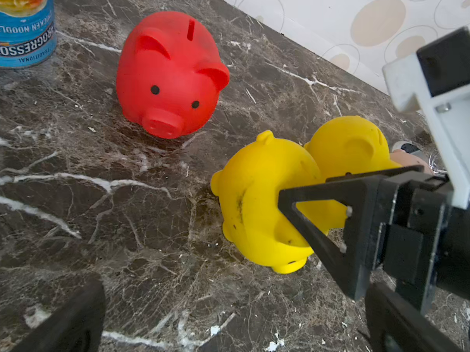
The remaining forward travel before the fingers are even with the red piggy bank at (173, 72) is 160 mm.
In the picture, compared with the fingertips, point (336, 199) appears higher.
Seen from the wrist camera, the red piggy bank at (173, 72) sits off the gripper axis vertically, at 44 mm up.
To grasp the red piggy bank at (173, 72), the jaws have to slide left.
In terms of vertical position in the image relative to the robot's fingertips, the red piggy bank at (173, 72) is further up.
